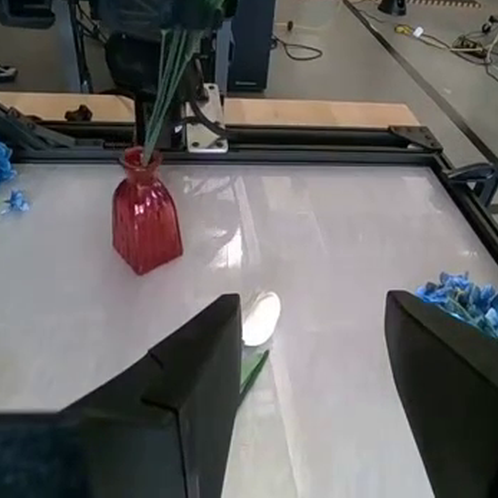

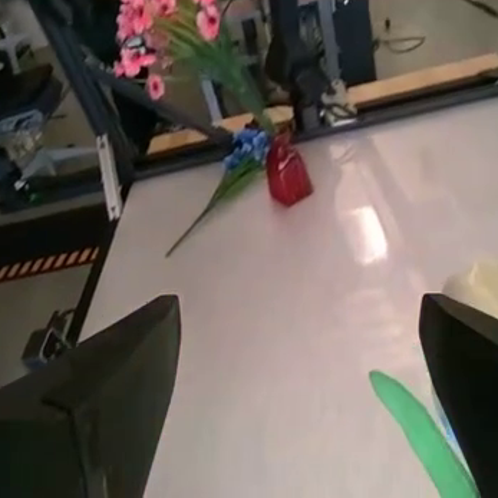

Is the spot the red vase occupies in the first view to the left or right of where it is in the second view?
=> Left
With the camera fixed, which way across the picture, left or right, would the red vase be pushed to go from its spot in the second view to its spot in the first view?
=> Left
